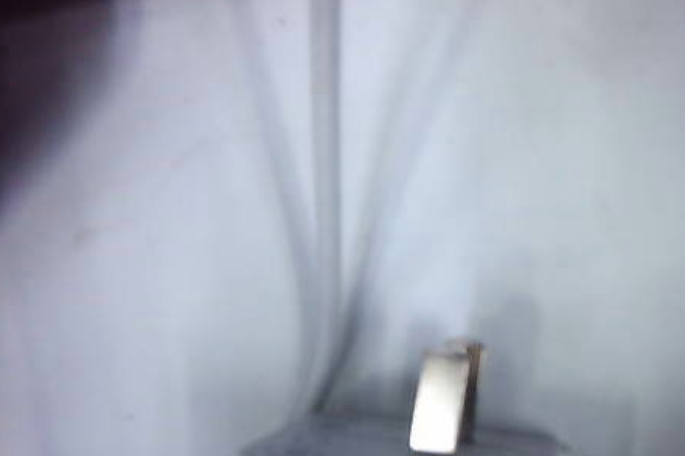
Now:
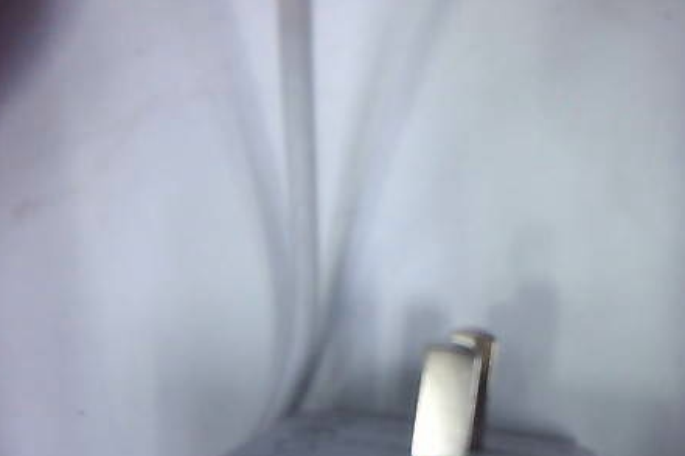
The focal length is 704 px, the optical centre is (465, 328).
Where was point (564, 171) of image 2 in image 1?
[550, 202]
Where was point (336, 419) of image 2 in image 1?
[353, 418]
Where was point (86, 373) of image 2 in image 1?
[134, 379]
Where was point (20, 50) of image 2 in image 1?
[81, 99]
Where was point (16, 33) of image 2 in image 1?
[77, 85]
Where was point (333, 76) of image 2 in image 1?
[351, 122]
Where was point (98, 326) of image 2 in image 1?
[146, 338]
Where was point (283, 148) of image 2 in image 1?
[308, 183]
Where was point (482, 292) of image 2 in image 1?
[480, 307]
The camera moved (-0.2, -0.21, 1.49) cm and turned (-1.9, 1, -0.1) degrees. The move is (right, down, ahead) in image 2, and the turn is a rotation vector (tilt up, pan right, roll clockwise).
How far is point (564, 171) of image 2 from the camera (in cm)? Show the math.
In image 1: (550, 202)
Lens distortion: small
With the camera's turn undone = (550, 202) rotated by (1.9, -1, 0.1) degrees = (538, 178)
Shift in x = 538 − 564 = -26 px
Pixels from centre = 538 − 465 = 73 px
Depth = (focal length × move right − pixels from centre × move ahead) / shift = (704 × (-0.2) − 73 × 1.49) / (-26) = (-140.8 − 108.77) / (-26) = -249.57 / (-26) = 9.6 cm
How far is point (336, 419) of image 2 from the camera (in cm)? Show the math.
In image 1: (353, 418)
Lens distortion: small
With the camera's turn undone = (353, 418) rotated by (1.9, -1, 0.1) degrees = (341, 394)
Shift in y = 394 − 419 = -25 px
Pixels from centre = 394 − 328 = 66 px
Depth = (focal length × move down − pixels from centre × move ahead) / shift = (704 × (-0.21) − 66 × 1.49) / (-25) = (-147.84 − 98.34) / (-25) = -246.18 / (-25) = 9.8 cm
